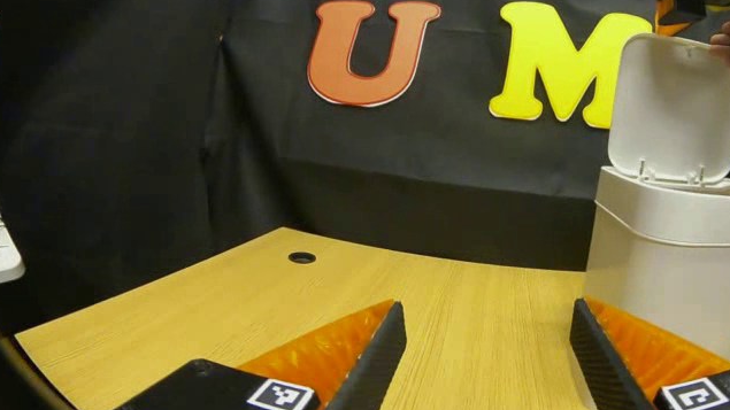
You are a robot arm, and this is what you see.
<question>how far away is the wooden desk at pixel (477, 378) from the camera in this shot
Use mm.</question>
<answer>354 mm</answer>
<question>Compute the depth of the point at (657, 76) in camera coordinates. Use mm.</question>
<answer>294 mm</answer>
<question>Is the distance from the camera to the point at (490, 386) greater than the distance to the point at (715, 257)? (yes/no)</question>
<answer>yes</answer>
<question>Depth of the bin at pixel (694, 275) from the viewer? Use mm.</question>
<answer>188 mm</answer>
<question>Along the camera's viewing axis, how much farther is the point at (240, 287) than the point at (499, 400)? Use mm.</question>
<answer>229 mm</answer>
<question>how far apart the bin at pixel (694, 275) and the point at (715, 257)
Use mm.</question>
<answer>22 mm</answer>
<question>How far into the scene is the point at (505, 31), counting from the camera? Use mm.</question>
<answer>646 mm</answer>
